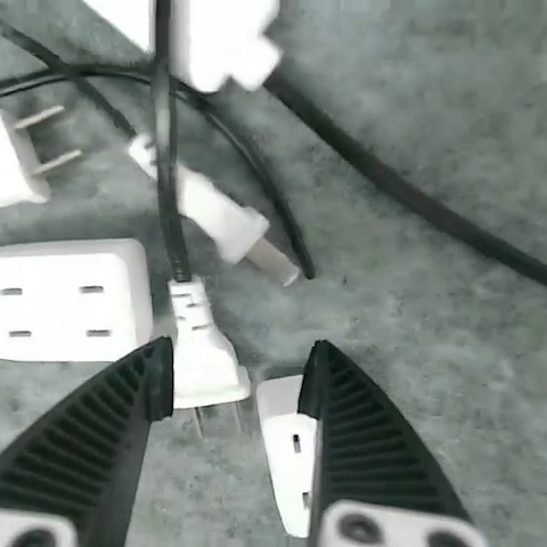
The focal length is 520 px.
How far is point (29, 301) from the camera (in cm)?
14.3
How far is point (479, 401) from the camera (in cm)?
16.8
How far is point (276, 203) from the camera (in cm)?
14.9
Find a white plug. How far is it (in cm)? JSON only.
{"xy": [205, 354], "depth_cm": 15.7}
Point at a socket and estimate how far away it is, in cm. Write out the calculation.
Position in the image: (51, 299)
Opposite edges: (45, 243), (50, 360)
Size in pixels = sqrt((50 - 45)**2 + (360 - 243)**2) = 117 px
True size ~ 3.4 cm
Distance = focal length * true size / size in pixels = 520 * 3.4 / 117 = 15.1 cm
